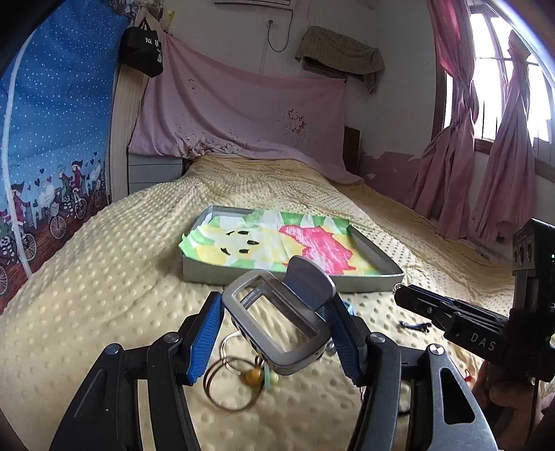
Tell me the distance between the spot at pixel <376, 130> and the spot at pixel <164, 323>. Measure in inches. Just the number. 79.7
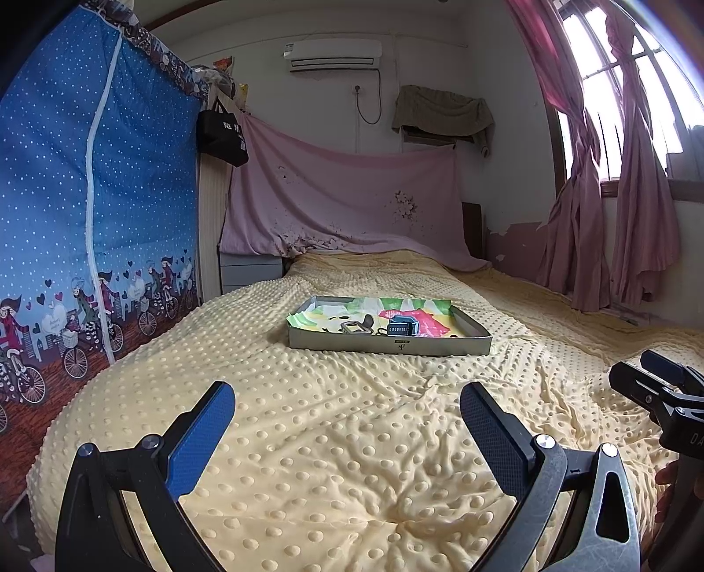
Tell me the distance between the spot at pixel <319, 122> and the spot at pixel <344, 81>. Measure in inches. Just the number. 18.6
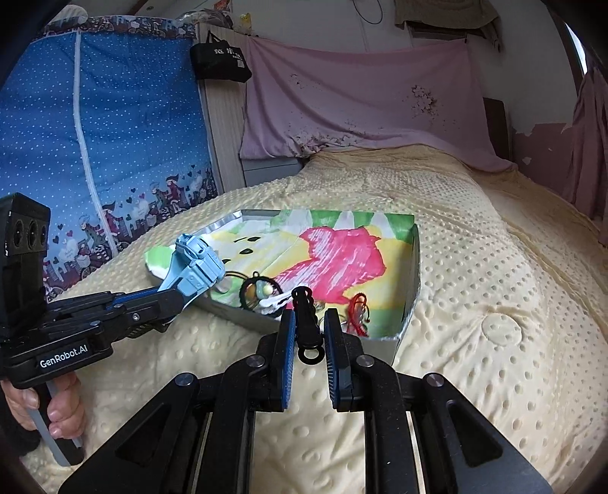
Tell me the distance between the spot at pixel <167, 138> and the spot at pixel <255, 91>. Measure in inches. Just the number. 34.2
